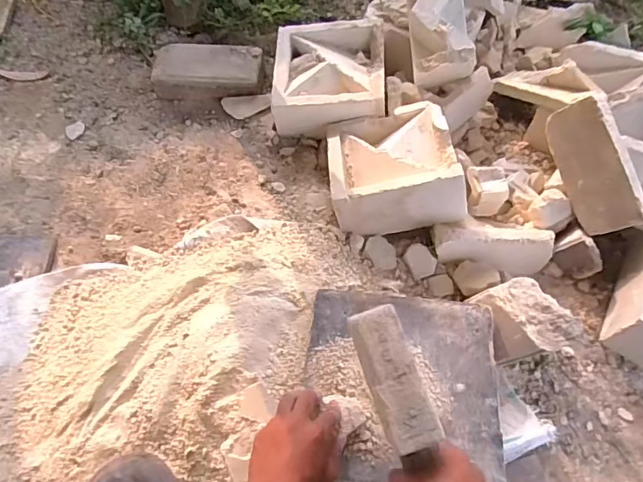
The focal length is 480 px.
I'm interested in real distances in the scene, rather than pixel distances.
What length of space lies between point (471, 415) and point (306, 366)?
213mm

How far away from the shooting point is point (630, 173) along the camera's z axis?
0.687m

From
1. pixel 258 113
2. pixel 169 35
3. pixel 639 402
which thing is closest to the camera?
pixel 639 402

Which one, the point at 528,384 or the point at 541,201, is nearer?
the point at 528,384

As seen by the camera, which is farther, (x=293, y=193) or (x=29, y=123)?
(x=29, y=123)

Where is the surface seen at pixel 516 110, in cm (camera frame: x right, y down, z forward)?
(37.4, -25.1, 94.3)

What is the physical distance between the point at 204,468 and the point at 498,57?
920mm

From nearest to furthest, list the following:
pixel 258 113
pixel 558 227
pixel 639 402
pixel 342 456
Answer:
pixel 342 456
pixel 639 402
pixel 558 227
pixel 258 113

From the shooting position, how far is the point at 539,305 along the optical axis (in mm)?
660

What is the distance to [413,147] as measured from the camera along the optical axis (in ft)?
2.565

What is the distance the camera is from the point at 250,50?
94.5cm

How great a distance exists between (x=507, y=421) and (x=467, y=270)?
21.7 cm

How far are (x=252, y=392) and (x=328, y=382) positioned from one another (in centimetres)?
9.7

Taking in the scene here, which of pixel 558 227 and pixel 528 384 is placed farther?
pixel 558 227

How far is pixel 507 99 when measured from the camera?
940mm

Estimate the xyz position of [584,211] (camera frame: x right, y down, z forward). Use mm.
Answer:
(403, -45, 756)

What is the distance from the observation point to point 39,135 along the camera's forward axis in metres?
0.913

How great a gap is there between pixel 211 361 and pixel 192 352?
32 millimetres

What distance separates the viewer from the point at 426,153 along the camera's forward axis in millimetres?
781

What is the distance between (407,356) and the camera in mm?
473

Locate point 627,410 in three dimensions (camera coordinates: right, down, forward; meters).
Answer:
(0.425, 0.236, 0.687)

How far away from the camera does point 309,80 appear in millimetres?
850

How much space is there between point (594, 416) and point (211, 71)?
850 millimetres
